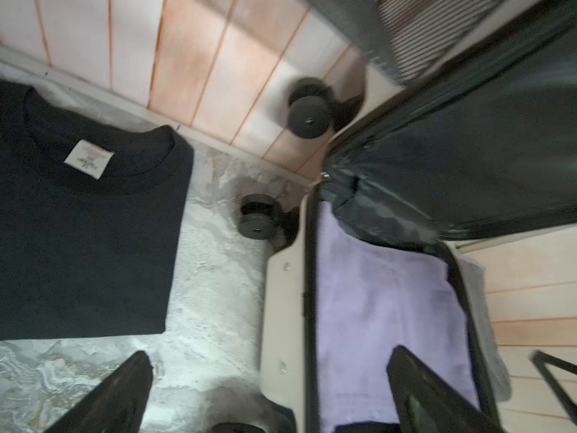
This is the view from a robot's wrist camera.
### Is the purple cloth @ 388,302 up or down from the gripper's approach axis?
down

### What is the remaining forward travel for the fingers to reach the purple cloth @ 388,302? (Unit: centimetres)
22.2

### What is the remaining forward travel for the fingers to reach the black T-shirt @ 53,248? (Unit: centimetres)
13.4

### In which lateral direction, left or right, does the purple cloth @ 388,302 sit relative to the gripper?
right

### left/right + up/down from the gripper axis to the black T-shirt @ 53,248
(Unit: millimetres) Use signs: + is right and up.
(-198, -33)

